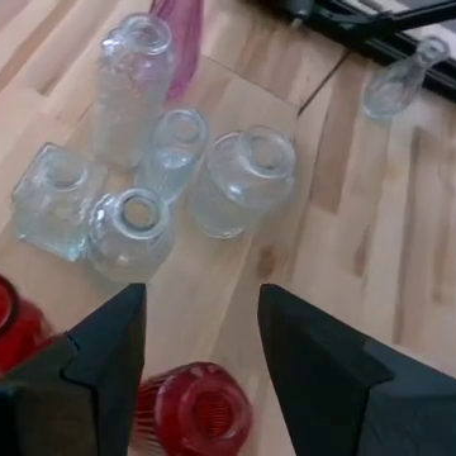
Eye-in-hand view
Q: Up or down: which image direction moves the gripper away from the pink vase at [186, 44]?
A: down
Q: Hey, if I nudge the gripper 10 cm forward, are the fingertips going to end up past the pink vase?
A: no
